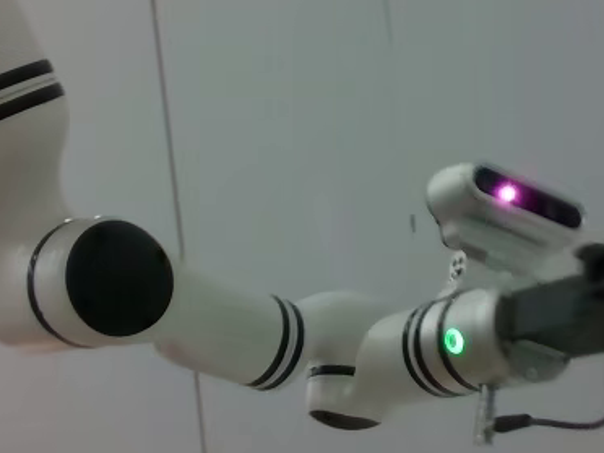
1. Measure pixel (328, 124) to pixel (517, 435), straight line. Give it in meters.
0.55 m.
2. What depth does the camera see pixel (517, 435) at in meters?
1.45 m.
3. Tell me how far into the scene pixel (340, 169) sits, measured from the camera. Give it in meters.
1.52 m.
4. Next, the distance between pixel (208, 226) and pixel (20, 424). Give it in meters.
0.44 m.
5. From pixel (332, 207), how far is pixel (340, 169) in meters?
0.06 m.
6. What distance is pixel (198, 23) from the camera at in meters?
1.57 m.
